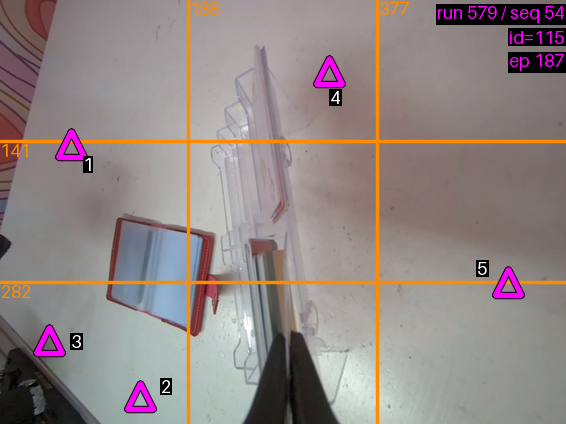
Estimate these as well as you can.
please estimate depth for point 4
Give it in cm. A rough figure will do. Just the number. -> 23
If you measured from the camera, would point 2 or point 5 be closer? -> point 5
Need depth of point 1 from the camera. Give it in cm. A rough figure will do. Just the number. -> 39
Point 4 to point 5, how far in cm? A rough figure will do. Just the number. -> 22
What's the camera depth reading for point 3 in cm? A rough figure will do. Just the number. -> 37
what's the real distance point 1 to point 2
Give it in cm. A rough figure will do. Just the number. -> 37
